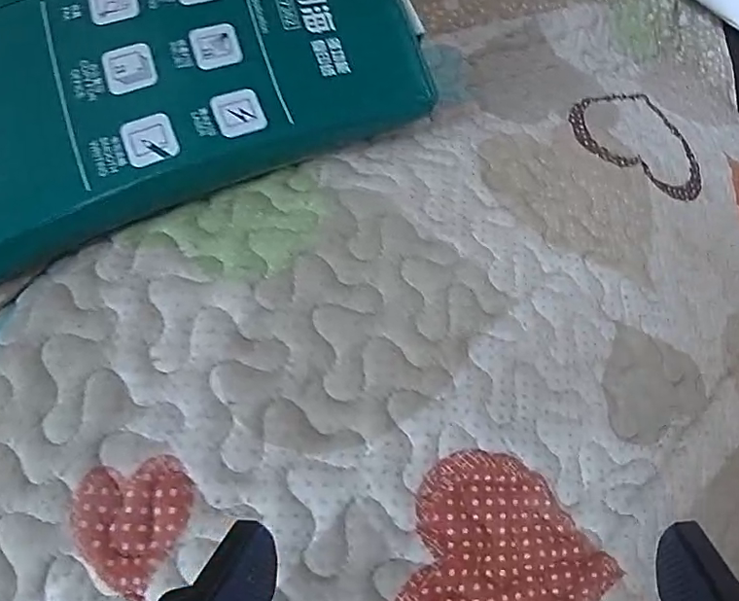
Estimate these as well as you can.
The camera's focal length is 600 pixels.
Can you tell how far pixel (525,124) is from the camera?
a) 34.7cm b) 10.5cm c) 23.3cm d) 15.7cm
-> a) 34.7cm
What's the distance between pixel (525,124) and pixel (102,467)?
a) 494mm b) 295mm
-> b) 295mm
